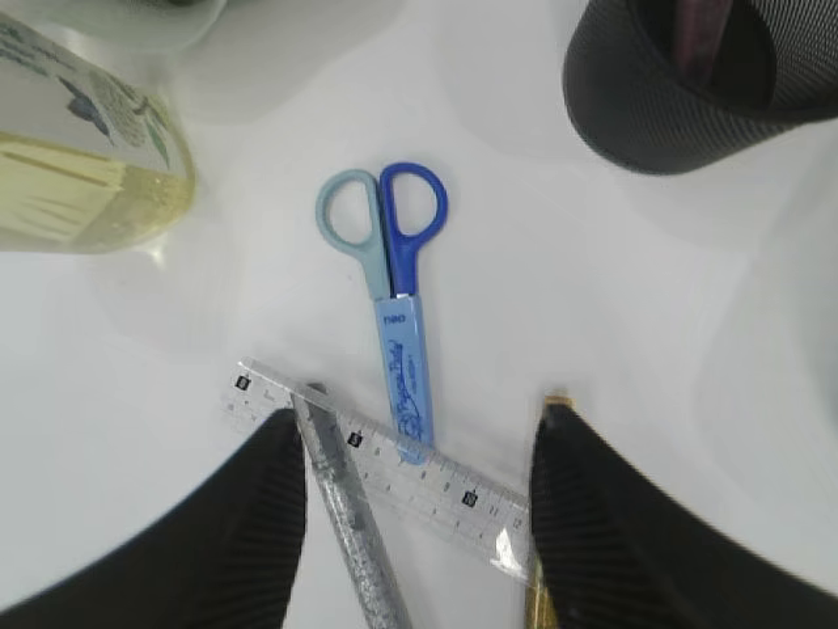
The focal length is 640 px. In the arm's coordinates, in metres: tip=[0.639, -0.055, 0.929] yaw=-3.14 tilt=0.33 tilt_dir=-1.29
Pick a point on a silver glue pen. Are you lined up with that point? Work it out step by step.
Silver glue pen: at (348, 524)
Where the gripper would land: (441, 312)
Error right in the image ≈ -0.036 m
Error up in the image ≈ -0.084 m
Image right, in the arm's axes = (cos(yaw), sin(yaw)) = (cos(-3.14), sin(-3.14)) = (-1.000, -0.002)
Image up, in the arm's axes = (-sin(yaw), cos(yaw)) = (0.002, -1.000)
Move = error right · image right + error up · image up = -0.036 · (-1.000, -0.002) + (-0.084) · (0.002, -1.000) = (0.036, 0.084) m
Goal = tip + move = (0.639, -0.055) + (0.036, 0.084) = (0.675, 0.029) m
Length of the move = √(0.036² + 0.084²) = 0.091 m
Lined up (within 0.02 m)? 0.091 ≥ 0.02, so no
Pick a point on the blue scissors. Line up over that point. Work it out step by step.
Blue scissors: at (394, 290)
Where the gripper would land: (441, 312)
Error right in the image ≈ -0.018 m
Error up in the image ≈ 0.009 m
Image right, in the arm's axes = (cos(yaw), sin(yaw)) = (cos(-3.14), sin(-3.14)) = (-1.000, -0.002)
Image up, in the arm's axes = (-sin(yaw), cos(yaw)) = (0.002, -1.000)
Move = error right · image right + error up · image up = -0.018 · (-1.000, -0.002) + 0.009 · (0.002, -1.000) = (0.018, -0.009) m
Goal = tip + move = (0.639, -0.055) + (0.018, -0.009) = (0.657, -0.064) m
Length of the move = √(0.018² + (-0.009)²) = 0.02012 m
Lined up before the move (within 0.02 m)? 0.02012 ≥ 0.02, so no
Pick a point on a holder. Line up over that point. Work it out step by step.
Holder: at (680, 106)
Where the gripper would land: (441, 312)
Error right in the image ≈ 0.069 m
Error up in the image ≈ 0.069 m
Image right, in the arm's axes = (cos(yaw), sin(yaw)) = (cos(-3.14), sin(-3.14)) = (-1.000, -0.002)
Image up, in the arm's axes = (-sin(yaw), cos(yaw)) = (0.002, -1.000)
Move = error right · image right + error up · image up = 0.069 · (-1.000, -0.002) + 0.069 · (0.002, -1.000) = (-0.069, -0.069) m
Goal = tip + move = (0.639, -0.055) + (-0.069, -0.069) = (0.570, -0.124) m
Length of the move = √((-0.069)² + (-0.069)²) = 0.098 m
Lined up before the move (within 0.02 m)? 0.098 ≥ 0.02, so no
